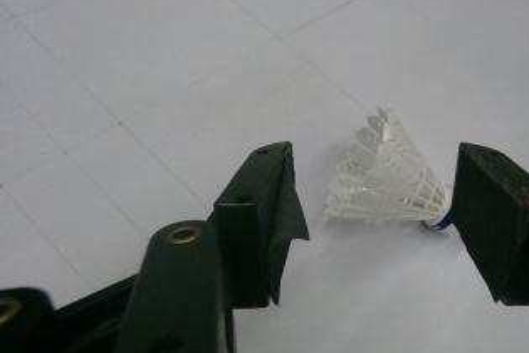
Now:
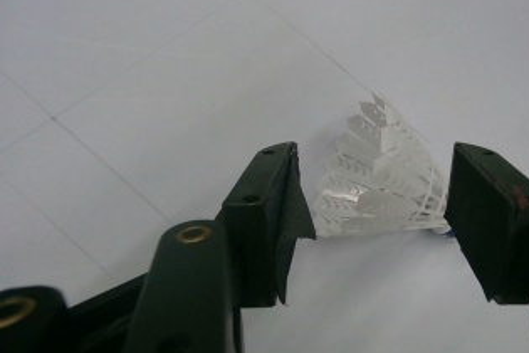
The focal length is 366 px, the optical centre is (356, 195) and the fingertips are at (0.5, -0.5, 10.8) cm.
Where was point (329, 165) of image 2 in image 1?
[340, 170]
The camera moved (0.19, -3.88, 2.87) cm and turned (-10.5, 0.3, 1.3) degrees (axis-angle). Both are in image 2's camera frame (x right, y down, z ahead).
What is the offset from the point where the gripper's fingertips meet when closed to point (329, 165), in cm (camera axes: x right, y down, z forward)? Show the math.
Same point in image 1: (340, 170)
Lens distortion: small
Without the rotation = (340, 170) rotated by (10.5, -0.3, -1.3) degrees = (336, 101)
Shift in y = 101 - 165 = -64 px
Pixels from centre = 101 - 195 = -94 px
Depth = (focal length · move down - pixels from centre · move ahead) / shift = (366 · (-3.88) - (-94) · 2.87) / (-64) = (-1420.08 - (-269.78)) / (-64) = -1150.3 / (-64) = 18.0 cm
Right of the camera = (x - centre x) · depth / focal length = (329 - 356) · 18.0 / 366 = -1.3 cm
Down from the camera = (y - centre y) · depth / focal length = (165 - 195) · 18.0 / 366 = -1.5 cm
From the fingertips = (right, down, depth) - fingertips = (-1.3, -1.5, 18.0) - (0.5, -0.5, 10.8) = (-1.8, -1.0, 7.2) cm
Would the fingertips close on that exact spot? no
